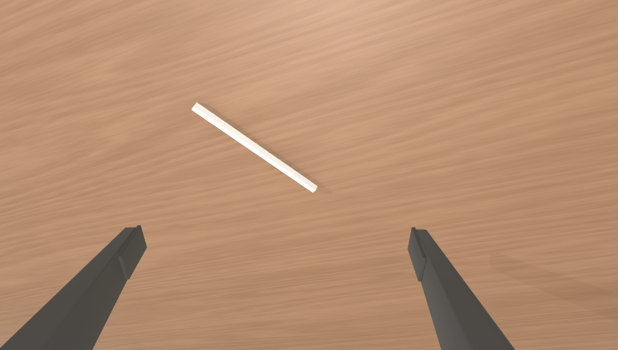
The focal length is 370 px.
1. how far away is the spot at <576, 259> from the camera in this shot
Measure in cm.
19.6 cm
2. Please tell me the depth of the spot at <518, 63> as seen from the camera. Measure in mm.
134 mm
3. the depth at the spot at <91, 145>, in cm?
17.6 cm
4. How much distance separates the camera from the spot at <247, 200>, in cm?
19.0 cm
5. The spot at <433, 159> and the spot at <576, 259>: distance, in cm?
10.6 cm
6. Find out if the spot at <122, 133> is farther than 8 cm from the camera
yes
